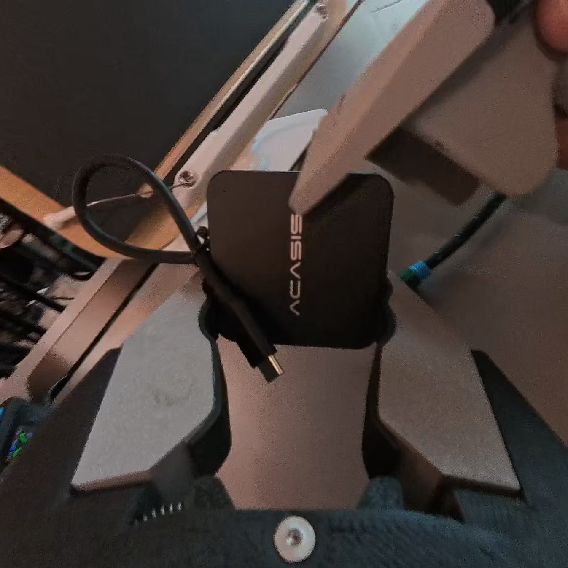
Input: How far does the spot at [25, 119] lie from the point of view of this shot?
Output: 23.2 centimetres.
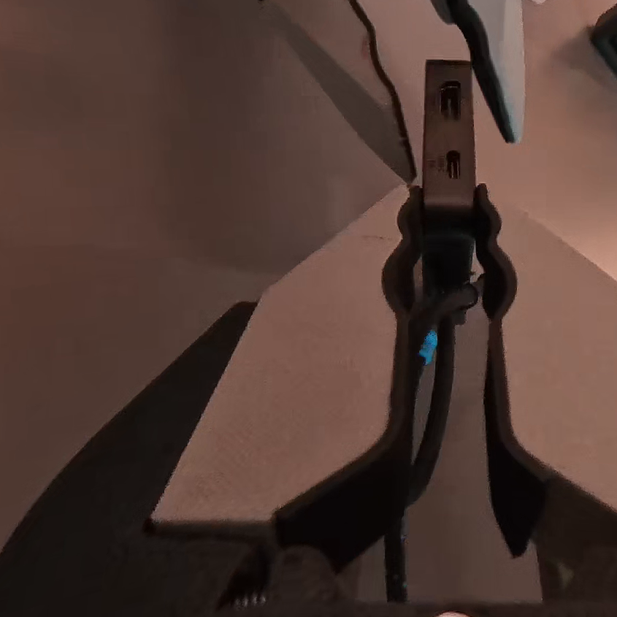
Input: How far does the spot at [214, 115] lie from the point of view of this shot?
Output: 23.4 centimetres.
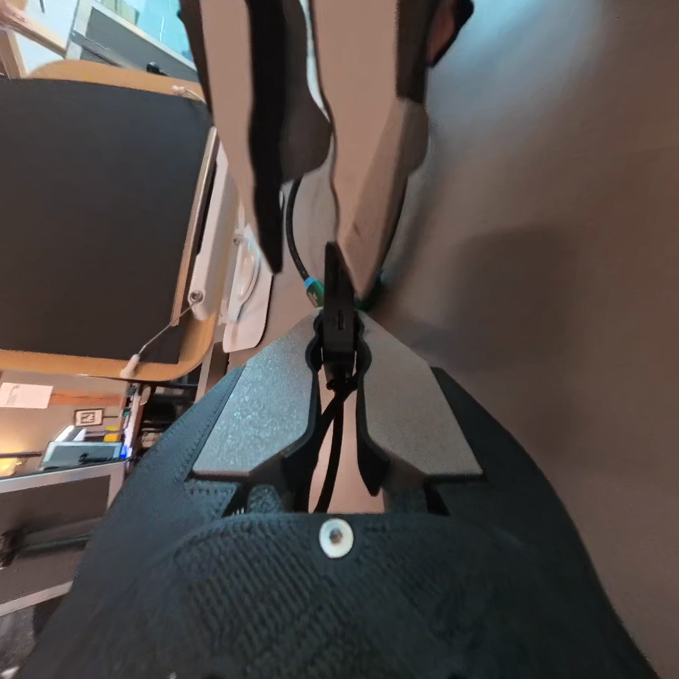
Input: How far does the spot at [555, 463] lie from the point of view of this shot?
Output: 10.9 centimetres.
